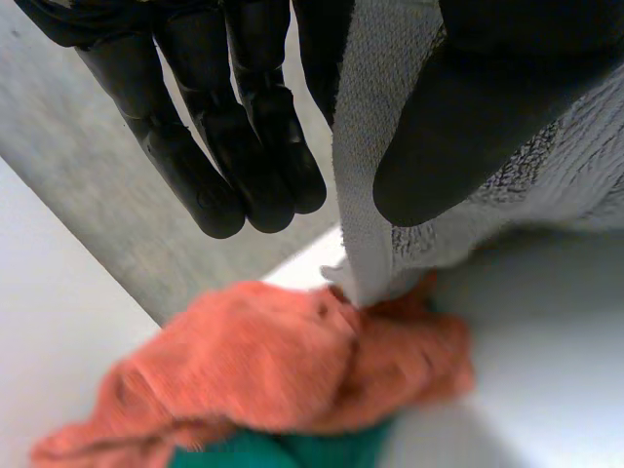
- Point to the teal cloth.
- (284, 453)
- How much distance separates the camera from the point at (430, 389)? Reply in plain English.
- Estimated at 22.0 cm.
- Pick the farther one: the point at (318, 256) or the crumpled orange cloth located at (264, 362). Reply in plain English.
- the point at (318, 256)
